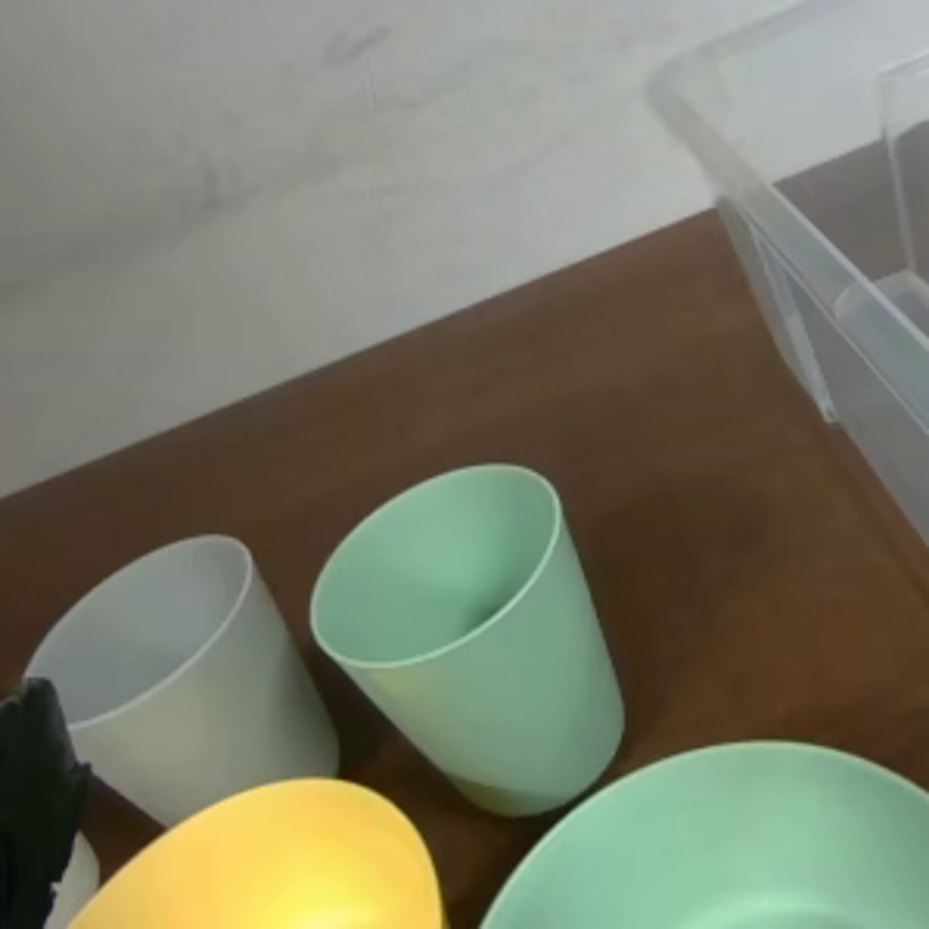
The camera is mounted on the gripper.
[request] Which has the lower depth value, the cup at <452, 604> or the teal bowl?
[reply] teal bowl
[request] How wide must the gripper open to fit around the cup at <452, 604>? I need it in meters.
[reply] 0.065
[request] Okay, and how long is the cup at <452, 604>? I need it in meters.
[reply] 0.099
